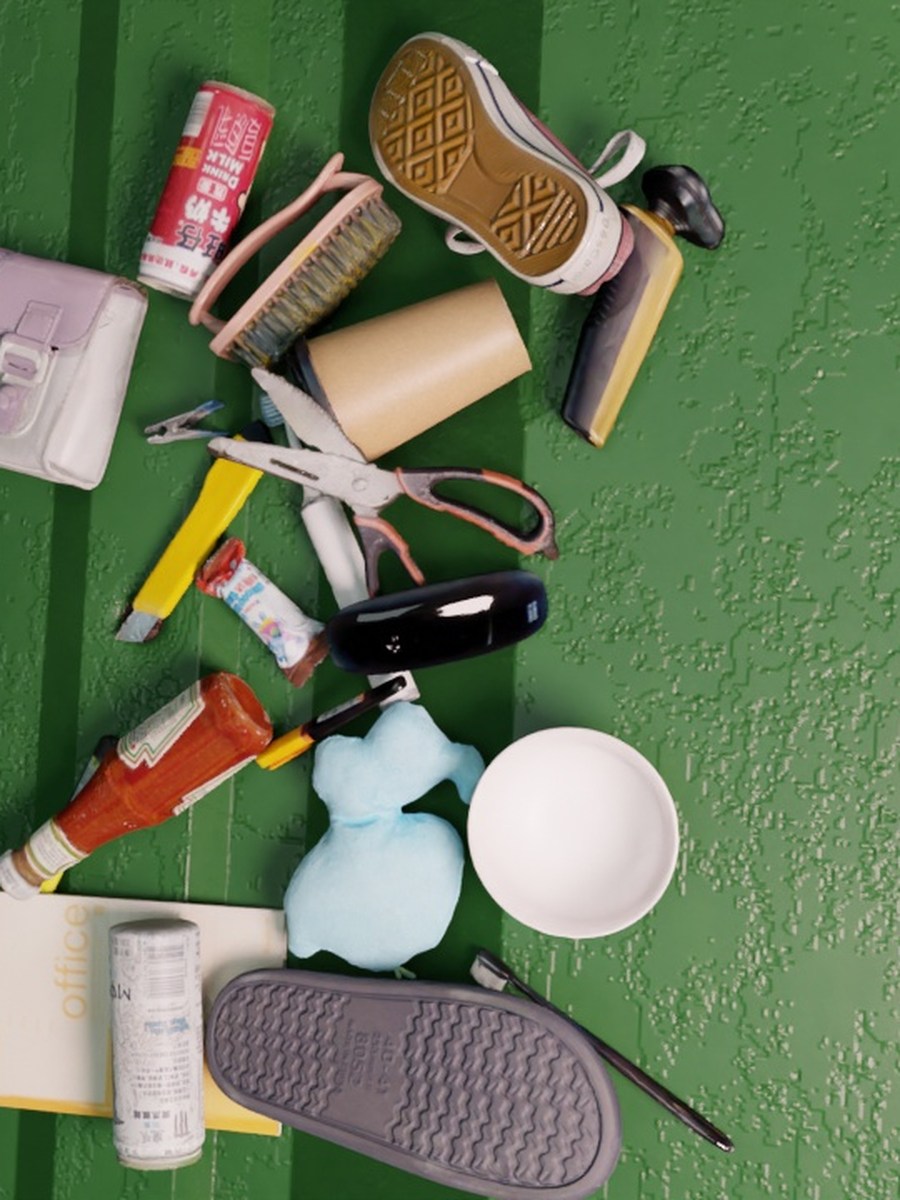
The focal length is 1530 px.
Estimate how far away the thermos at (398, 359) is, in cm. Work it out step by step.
Edges: (322, 407), (517, 325)
Real span across the line of sight ~ 12.9 cm
Span in pixels = sqrt((517 - 322)**2 + (407 - 325)**2) = 212 px
Distance = focal length * real span / span in pixels = 1530 * 12.9 / 212 = 93.1 cm
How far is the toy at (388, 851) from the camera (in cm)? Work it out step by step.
Edges: (409, 703), (360, 969)
Real span across the line of sight ~ 16.6 cm
Span in pixels = sqrt((409 - 360)**2 + (969 - 703)**2) = 270 px
Distance = focal length * real span / span in pixels = 1530 * 16.6 / 270 = 94.1 cm
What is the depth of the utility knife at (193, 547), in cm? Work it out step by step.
Edges: (265, 426), (127, 642)
Real span across the line of sight ~ 16.9 cm
Span in pixels = sqrt((265 - 127)**2 + (642 - 426)**2) = 256 px
Distance = focal length * real span / span in pixels = 1530 * 16.9 / 256 = 101.0 cm
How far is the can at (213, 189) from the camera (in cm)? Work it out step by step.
Edges: (241, 88), (171, 294)
Real span across the line of sight ~ 14.2 cm
Span in pixels = sqrt((241 - 171)**2 + (294 - 88)**2) = 218 px
Distance = focal length * real span / span in pixels = 1530 * 14.2 / 218 = 99.7 cm
